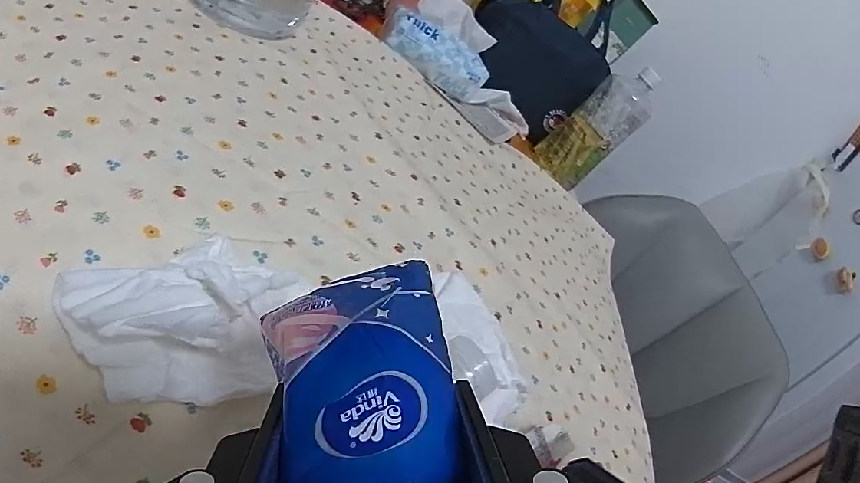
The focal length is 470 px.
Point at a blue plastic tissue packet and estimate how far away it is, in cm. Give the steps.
Pixel: (360, 351)
Endpoints: (283, 412), (453, 382)
Size in pixels = √((453 − 283)² + (412 − 382)²) = 173 px
Actual size ≈ 4.0 cm
Depth = focal length × actual size / size in pixels = 470 × 4.0 / 173 = 10.9 cm
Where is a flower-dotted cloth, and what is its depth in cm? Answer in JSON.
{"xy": [48, 123], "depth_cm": 19.0}
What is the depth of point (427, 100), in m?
0.511
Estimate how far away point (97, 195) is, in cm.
18.8
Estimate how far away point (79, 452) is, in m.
0.127
